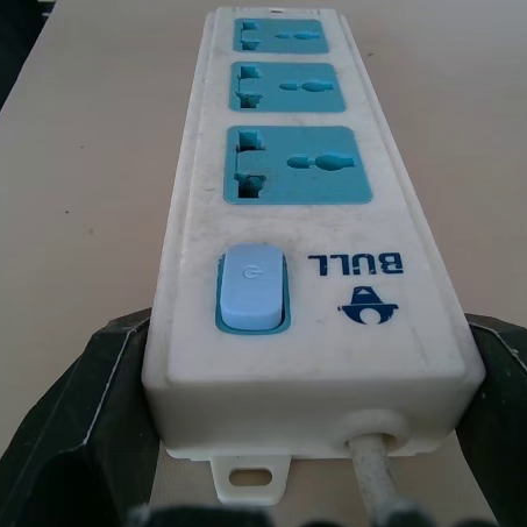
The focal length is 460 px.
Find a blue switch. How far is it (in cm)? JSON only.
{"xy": [251, 287], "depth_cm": 7.7}
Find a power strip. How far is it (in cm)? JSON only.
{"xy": [308, 328], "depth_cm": 7.6}
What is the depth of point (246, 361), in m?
0.072
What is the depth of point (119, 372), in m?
0.068
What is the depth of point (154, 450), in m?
0.078
